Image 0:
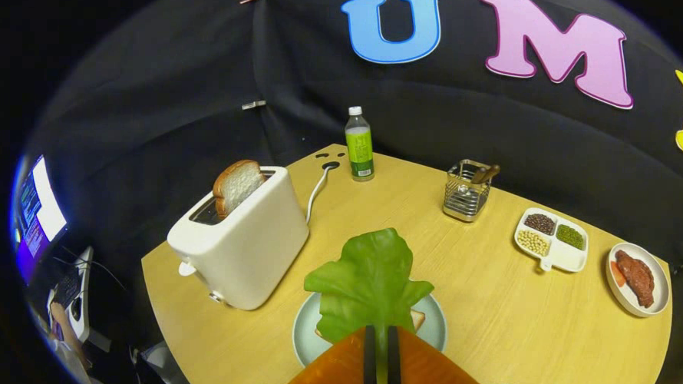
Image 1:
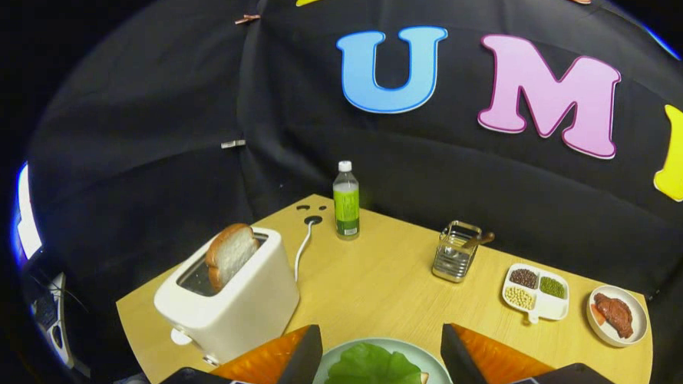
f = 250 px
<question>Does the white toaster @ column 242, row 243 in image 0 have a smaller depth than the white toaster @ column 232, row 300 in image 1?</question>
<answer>No</answer>
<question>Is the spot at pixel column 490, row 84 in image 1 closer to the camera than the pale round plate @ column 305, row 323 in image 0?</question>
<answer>No</answer>
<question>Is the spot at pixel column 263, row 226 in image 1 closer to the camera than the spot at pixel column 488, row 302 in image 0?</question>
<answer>No</answer>
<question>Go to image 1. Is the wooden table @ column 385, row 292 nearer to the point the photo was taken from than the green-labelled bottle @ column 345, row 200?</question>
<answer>Yes</answer>
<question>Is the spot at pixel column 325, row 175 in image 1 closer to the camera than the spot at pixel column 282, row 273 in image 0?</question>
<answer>No</answer>
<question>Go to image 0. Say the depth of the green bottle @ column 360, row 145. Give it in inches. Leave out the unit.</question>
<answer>23.2</answer>
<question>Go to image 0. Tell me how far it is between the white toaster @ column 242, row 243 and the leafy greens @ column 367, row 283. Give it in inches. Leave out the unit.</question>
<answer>8.0</answer>
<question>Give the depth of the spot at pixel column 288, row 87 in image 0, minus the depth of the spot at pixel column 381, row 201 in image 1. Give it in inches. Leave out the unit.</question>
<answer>7.1</answer>
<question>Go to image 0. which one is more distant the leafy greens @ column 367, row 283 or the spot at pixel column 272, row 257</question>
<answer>spot at pixel column 272, row 257</answer>
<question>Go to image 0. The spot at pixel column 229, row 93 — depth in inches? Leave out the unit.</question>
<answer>36.3</answer>
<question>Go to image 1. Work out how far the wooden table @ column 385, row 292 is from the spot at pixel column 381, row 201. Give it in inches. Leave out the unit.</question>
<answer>15.6</answer>
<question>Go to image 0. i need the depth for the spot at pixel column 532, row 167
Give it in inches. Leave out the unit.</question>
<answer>19.1</answer>
